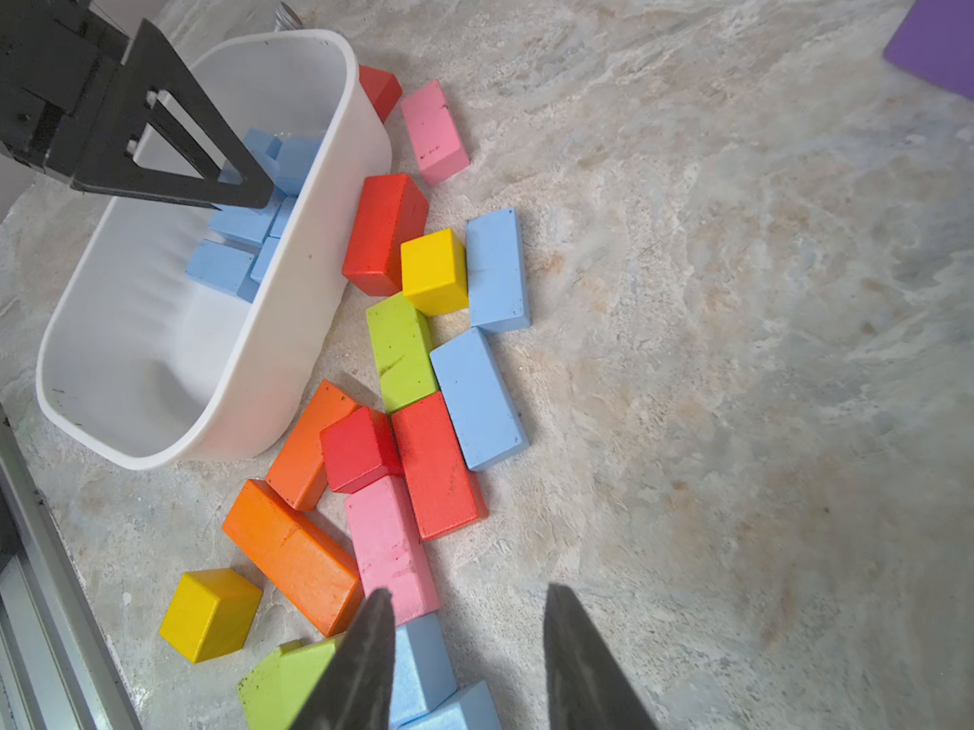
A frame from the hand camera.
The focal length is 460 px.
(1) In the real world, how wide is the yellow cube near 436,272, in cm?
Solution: 3.4 cm
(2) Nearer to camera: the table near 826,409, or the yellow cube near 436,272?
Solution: the table
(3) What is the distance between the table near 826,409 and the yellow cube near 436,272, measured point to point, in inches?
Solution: 7.0 in
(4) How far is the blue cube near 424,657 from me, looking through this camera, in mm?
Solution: 188 mm
